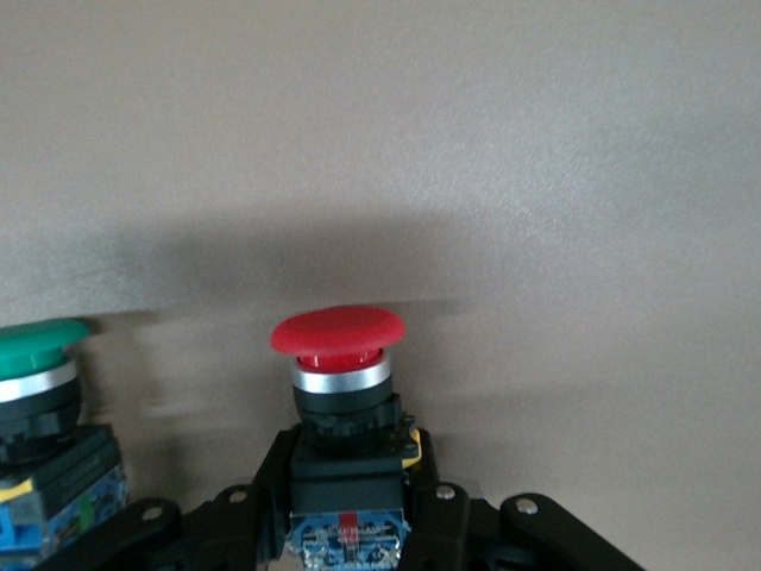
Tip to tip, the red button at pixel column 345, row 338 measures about 3.7 cm.
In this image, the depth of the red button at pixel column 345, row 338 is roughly 13.1 cm.
